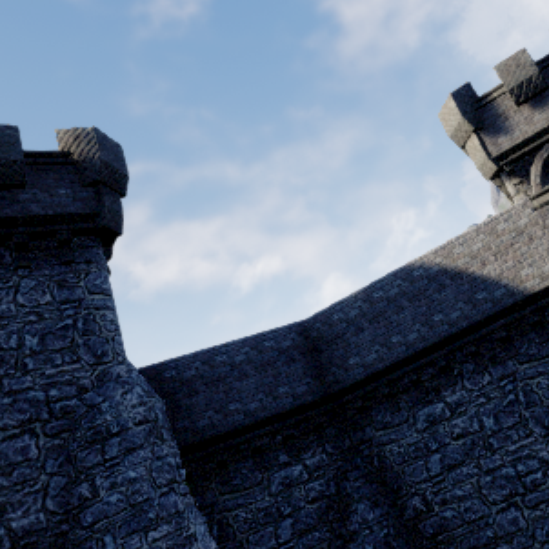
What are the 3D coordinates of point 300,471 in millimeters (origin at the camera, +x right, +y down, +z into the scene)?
(974, 5802, 18253)

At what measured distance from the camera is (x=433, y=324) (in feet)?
55.8

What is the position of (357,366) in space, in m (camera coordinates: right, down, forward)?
(2.70, 2.80, 18.32)

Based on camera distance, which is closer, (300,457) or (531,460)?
(531,460)

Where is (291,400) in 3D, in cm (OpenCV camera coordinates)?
(70, 379, 1854)

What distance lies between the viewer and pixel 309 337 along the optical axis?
19.4m

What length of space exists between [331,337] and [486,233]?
5.96 m

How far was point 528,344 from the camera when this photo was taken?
15.8 meters

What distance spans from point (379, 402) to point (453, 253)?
520cm

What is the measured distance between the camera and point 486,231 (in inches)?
644

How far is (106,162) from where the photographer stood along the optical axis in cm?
1782

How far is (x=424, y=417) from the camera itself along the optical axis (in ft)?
57.0

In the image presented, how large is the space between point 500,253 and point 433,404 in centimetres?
492

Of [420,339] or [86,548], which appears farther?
[420,339]

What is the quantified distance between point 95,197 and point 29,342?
14.2ft

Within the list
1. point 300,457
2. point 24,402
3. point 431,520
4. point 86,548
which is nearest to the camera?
point 86,548

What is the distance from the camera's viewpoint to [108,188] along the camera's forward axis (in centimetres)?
1797

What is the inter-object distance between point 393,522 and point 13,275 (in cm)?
1225

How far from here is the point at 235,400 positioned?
1839 cm

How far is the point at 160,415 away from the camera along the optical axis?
1601 cm

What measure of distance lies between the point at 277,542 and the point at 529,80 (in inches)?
683

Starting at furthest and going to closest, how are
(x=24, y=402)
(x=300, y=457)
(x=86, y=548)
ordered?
(x=300, y=457) → (x=24, y=402) → (x=86, y=548)

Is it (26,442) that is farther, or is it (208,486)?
(208,486)
